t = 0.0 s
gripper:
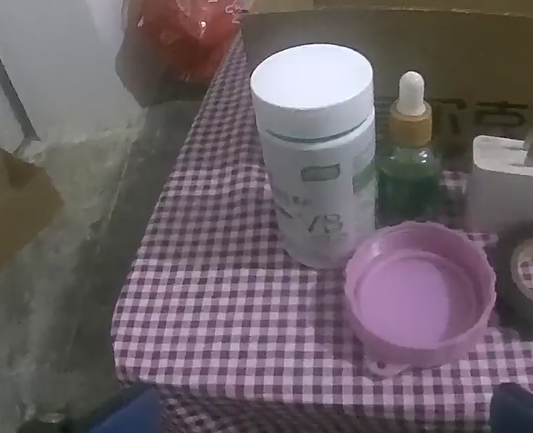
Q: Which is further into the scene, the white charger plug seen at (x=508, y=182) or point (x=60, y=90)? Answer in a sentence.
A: The farther one is point (x=60, y=90).
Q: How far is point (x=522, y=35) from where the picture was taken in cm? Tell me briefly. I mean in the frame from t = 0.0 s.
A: About 23 cm from the camera.
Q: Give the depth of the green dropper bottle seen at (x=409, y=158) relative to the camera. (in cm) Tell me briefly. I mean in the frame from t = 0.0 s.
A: Estimated at 24 cm.
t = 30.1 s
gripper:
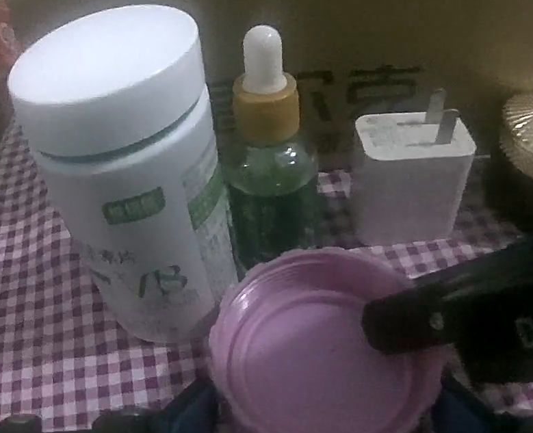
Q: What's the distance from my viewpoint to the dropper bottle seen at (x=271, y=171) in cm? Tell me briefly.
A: 17 cm from the camera.
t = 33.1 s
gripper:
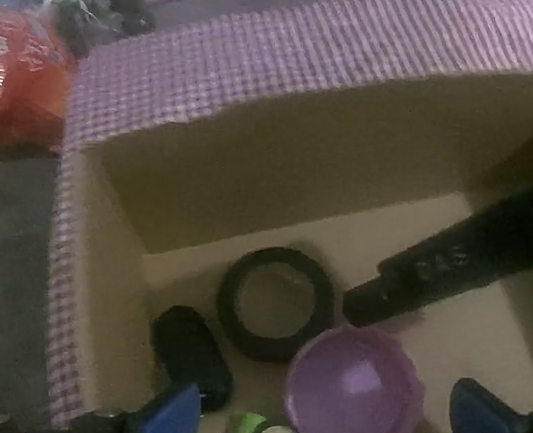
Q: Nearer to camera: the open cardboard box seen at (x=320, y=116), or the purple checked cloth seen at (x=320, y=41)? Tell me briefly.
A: Going with the open cardboard box.
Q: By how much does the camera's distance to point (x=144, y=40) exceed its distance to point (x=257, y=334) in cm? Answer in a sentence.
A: Point (x=144, y=40) is 16 cm farther back.
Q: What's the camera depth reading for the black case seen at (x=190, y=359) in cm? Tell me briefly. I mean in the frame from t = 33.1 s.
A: 27 cm.
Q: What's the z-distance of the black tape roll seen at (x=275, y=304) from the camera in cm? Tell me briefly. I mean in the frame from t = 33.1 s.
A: About 30 cm from the camera.
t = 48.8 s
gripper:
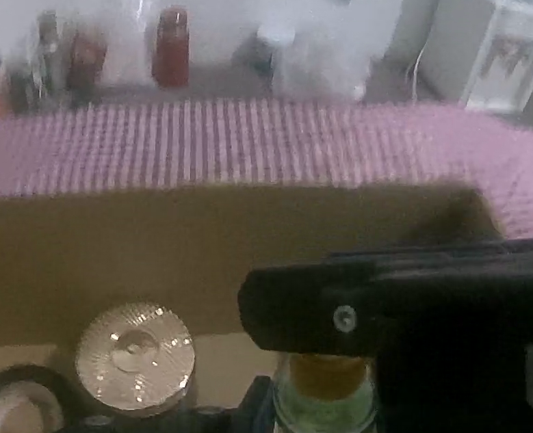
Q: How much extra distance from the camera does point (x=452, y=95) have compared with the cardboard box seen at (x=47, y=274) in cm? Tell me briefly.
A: Approximately 102 cm.
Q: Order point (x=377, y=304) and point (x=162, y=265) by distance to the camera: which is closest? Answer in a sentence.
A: Point (x=377, y=304) is closer.
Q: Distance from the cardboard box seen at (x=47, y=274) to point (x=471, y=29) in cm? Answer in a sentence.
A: They're about 122 cm apart.
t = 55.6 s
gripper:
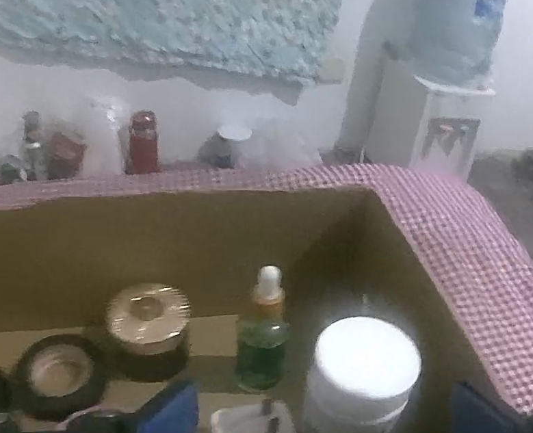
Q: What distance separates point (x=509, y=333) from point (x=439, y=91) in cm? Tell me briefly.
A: Estimated: 105 cm.
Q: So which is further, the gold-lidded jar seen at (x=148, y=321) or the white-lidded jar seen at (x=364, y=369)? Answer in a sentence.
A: My answer is the gold-lidded jar.
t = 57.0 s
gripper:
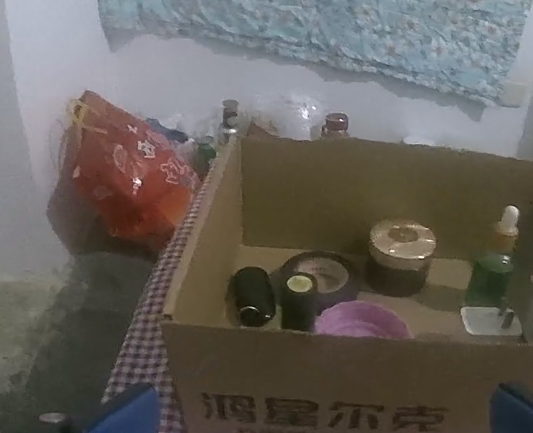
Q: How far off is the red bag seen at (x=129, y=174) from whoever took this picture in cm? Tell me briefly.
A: Maybe 104 cm.
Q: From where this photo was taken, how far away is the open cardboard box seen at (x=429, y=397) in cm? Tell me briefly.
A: Somewhere near 26 cm.
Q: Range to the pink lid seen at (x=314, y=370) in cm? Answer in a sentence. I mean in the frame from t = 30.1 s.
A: I'd say 14 cm.
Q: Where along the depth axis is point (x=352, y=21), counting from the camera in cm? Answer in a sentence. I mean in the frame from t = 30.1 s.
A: It's roughly 19 cm from the lens.
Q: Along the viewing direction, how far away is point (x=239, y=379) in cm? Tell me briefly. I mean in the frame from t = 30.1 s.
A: Maybe 14 cm.
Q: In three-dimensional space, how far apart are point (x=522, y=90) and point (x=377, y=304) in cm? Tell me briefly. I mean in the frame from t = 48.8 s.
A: ~141 cm
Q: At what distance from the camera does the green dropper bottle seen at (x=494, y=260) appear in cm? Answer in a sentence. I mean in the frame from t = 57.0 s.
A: The green dropper bottle seen at (x=494, y=260) sits about 37 cm away.
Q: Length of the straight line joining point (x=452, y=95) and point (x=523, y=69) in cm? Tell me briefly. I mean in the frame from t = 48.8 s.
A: Straight line: 21 cm.
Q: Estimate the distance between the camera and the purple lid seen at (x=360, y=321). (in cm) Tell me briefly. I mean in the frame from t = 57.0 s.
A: Estimated at 38 cm.
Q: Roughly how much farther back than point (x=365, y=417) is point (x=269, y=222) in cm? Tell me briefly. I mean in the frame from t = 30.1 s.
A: Roughly 5 cm farther from the camera.
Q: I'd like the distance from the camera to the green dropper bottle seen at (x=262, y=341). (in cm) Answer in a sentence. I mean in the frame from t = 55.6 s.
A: I'd estimate 31 cm.
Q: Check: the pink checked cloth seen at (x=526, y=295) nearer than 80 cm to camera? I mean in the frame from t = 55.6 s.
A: yes
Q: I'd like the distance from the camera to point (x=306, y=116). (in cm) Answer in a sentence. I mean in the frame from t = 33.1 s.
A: It's about 25 cm away.
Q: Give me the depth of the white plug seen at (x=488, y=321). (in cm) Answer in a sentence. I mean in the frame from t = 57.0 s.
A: It's roughly 33 cm from the lens.
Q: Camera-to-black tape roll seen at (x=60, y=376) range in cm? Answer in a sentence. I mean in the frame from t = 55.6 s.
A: I'd say 32 cm.
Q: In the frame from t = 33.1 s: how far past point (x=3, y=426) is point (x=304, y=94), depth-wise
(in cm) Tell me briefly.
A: Estimated 15 cm.
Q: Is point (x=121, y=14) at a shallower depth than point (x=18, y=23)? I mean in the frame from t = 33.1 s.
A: no
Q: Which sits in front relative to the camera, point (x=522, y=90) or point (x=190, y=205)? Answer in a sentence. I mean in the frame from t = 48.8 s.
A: That would be point (x=190, y=205).
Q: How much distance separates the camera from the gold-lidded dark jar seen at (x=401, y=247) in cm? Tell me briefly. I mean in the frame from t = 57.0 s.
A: About 41 cm from the camera.
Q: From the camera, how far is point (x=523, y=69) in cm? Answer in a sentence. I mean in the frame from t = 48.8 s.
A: I'd say 119 cm.
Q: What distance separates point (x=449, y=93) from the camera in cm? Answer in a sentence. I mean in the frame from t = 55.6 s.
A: Its depth is about 132 cm.
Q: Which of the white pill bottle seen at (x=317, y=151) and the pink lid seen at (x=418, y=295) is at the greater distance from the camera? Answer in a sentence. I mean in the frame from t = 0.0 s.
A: That would be the pink lid.
